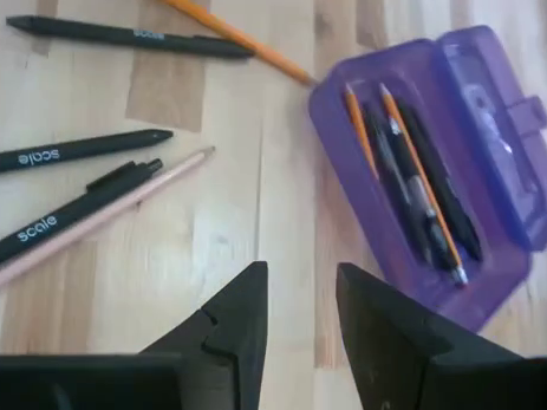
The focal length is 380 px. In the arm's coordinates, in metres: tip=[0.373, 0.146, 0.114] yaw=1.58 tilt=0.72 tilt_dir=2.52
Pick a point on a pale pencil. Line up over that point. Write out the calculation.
Pale pencil: pixel (66, 233)
Going straight down, the gripper lands at: (182, 283)
Error right in the picture ≈ -0.063 m
Error up in the picture ≈ 0.024 m
Picture right, in the arm's axes = (cos(yaw), sin(yaw)) = (cos(1.58), sin(1.58)) = (-0.009, 1.000)
Picture up, in the arm's axes = (-sin(yaw), cos(yaw)) = (-1.000, -0.009)
Move = error right × picture right + error up × picture up = -0.063 × (-0.009, 1.000) + 0.024 × (-1.000, -0.009) = (-0.023, -0.063) m
Goal = tip + move = (0.373, 0.146) + (-0.023, -0.063) = (0.350, 0.083) m
Length of the move = √((-0.023)² + (-0.063)²) = 0.067 m
Lined up before the move (within 0.02 m)? 0.067 ≥ 0.02, so no
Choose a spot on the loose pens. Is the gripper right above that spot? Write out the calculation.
Loose pens: pixel (31, 155)
Going straight down, the gripper lands at: (182, 283)
Error right in the picture ≈ -0.082 m
Error up in the picture ≈ 0.062 m
Picture right, in the arm's axes = (cos(yaw), sin(yaw)) = (cos(1.58), sin(1.58)) = (-0.009, 1.000)
Picture up, in the arm's axes = (-sin(yaw), cos(yaw)) = (-1.000, -0.009)
Move = error right × picture right + error up × picture up = -0.082 × (-0.009, 1.000) + 0.062 × (-1.000, -0.009) = (-0.061, -0.083) m
Goal = tip + move = (0.373, 0.146) + (-0.061, -0.083) = (0.312, 0.063) m
Length of the move = √((-0.061)² + (-0.083)²) = 0.103 m
Lined up (within 0.02 m)? 0.103 ≥ 0.02, so no
